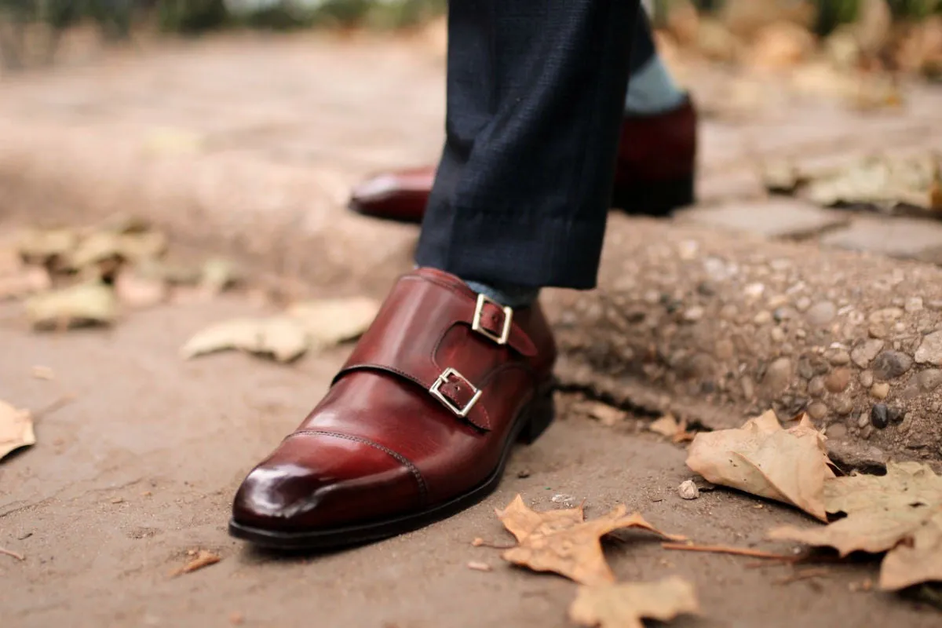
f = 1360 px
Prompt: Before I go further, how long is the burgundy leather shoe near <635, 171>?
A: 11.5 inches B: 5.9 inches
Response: A

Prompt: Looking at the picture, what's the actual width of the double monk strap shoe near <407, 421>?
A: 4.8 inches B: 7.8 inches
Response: A

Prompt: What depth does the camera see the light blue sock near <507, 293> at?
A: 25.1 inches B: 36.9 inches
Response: B

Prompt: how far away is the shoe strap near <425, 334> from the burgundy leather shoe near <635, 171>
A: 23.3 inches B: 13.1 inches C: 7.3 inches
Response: B

